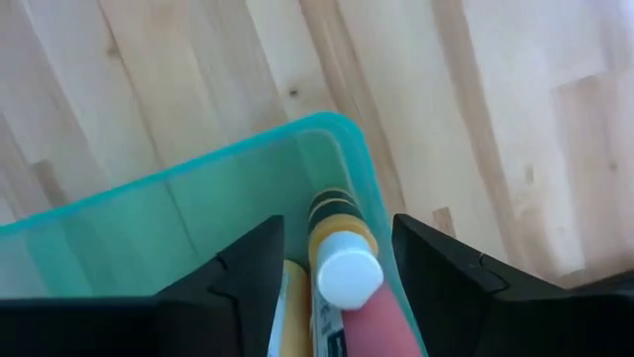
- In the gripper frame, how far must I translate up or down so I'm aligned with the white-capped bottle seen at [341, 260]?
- down: 21 mm
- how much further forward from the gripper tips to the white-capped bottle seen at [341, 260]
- 14 mm
